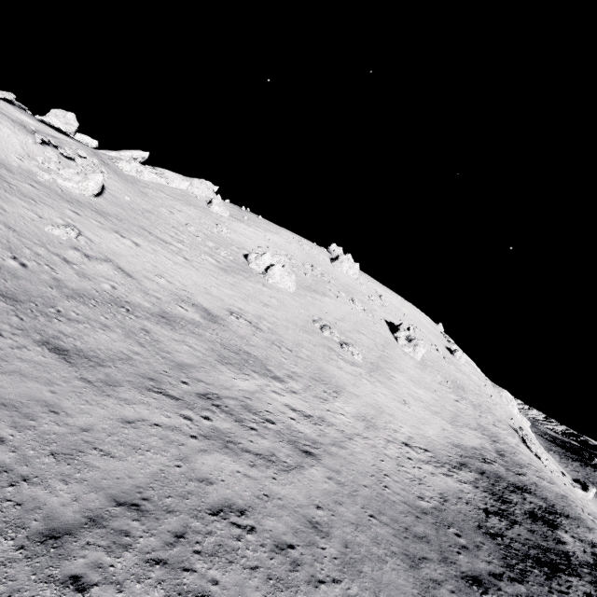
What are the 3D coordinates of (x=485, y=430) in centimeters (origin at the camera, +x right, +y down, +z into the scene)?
(2213, 1561, 3531)

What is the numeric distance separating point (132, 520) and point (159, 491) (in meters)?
1.13

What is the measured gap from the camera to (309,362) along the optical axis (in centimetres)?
2472

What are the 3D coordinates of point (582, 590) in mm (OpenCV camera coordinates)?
(14080, 14450, 14797)

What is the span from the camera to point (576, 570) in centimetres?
1623

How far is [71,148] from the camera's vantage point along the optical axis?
3297 cm

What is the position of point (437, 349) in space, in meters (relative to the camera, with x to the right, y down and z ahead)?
(28.72, 10.47, 61.47)

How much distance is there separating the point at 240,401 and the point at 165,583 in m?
8.73

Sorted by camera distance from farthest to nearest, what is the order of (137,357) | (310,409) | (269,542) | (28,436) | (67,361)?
(310,409) > (137,357) > (67,361) > (269,542) > (28,436)

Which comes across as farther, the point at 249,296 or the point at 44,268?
the point at 249,296

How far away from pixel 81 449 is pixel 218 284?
20.2m

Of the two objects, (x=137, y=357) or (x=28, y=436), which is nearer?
(x=28, y=436)

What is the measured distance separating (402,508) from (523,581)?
600 cm

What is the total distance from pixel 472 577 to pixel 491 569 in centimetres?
200

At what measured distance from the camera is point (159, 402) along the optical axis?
11.8 metres

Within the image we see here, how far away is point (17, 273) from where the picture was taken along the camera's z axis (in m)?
13.5

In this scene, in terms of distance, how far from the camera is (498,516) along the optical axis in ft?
61.3

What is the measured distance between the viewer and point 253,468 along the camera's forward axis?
11.3 meters

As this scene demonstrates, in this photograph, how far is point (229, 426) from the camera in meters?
12.9

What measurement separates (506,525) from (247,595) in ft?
61.2

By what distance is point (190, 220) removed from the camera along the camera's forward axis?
40.5m

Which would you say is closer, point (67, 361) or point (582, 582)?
point (67, 361)

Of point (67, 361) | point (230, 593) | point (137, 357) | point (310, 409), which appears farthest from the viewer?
point (310, 409)
